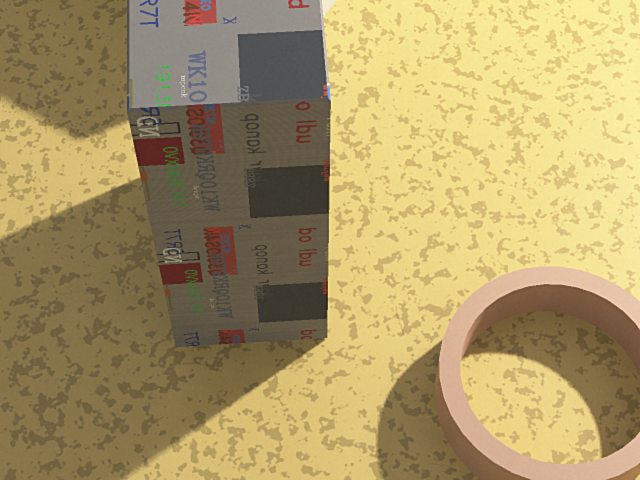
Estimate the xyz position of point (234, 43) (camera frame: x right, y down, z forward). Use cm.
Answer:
(-2.7, -6.1, 42.7)

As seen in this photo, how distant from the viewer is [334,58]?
633 millimetres

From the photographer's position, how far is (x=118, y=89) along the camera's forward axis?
624 millimetres

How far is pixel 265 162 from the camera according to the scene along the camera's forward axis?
1.459 feet

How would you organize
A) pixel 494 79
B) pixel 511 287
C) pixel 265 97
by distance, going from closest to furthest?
pixel 265 97
pixel 511 287
pixel 494 79

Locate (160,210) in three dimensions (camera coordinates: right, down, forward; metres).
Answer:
(-0.054, -0.010, 0.466)

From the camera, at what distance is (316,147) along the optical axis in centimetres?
43.9

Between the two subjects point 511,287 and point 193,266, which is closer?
point 193,266

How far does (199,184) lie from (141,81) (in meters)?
0.047

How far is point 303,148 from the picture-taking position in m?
0.439

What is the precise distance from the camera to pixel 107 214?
59.1 centimetres

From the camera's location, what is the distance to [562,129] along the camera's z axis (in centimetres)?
61.4

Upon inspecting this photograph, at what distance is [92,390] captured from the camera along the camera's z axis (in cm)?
55.0

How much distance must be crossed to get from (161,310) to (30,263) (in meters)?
0.061

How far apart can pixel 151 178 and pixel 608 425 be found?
216 mm

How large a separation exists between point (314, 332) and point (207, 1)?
16.9 centimetres

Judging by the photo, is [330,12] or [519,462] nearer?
[519,462]
